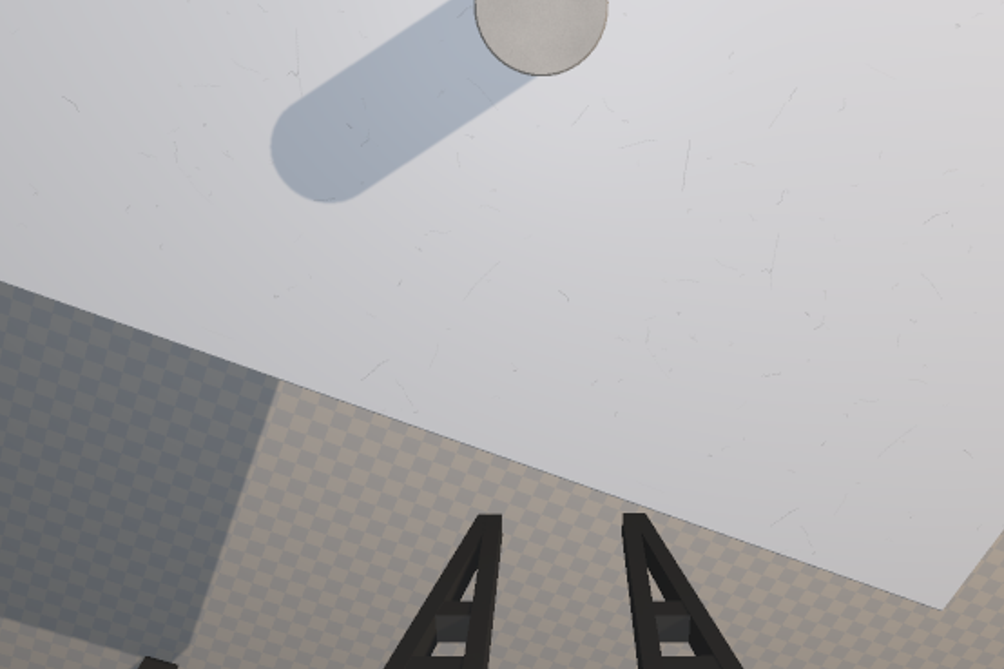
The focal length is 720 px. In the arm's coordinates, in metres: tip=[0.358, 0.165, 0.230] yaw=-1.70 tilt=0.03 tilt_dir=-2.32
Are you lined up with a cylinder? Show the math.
Cylinder: pixel (540, 4)
Going straight down, the gripper lands at: (547, 200)
Gap right in the image ≈ -0.003 m
Gap up in the image ≈ 0.091 m
Image right, in the arm's axes = (cos(yaw), sin(yaw)) = (cos(-1.70), sin(-1.70)) = (-0.129, -0.992)
Image up, in the arm's axes = (-sin(yaw), cos(yaw)) = (0.992, -0.129)
Move = gap right × image right + gap up × image up = -0.003 × (-0.129, -0.992) + 0.091 × (0.992, -0.129) = (0.091, -0.009) m
Goal = tip + move = (0.358, 0.165) + (0.091, -0.009) = (0.449, 0.156) m
Length of the move = √(0.091² + (-0.009)²) = 0.091 m
Lined up (within 0.02 m)? 0.091 ≥ 0.02, so no
